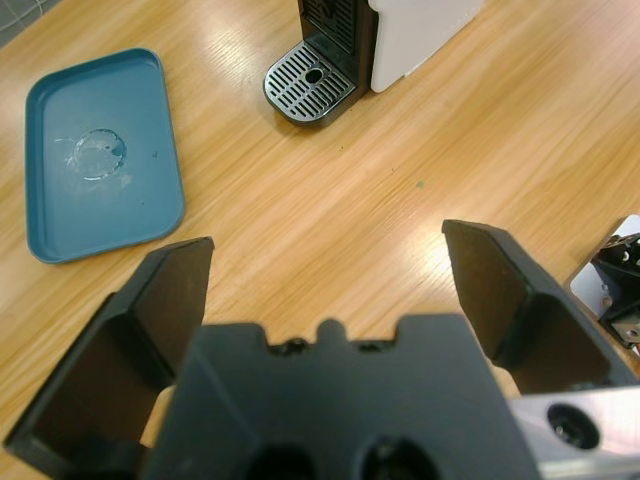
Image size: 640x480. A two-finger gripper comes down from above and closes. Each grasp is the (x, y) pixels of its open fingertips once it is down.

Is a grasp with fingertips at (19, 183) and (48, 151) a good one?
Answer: No

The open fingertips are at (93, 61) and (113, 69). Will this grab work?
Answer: No

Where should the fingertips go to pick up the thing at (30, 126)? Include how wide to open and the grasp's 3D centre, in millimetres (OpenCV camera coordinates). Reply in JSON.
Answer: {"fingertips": [[23, 174], [45, 167]], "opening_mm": 29, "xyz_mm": [-333, -100, 329]}

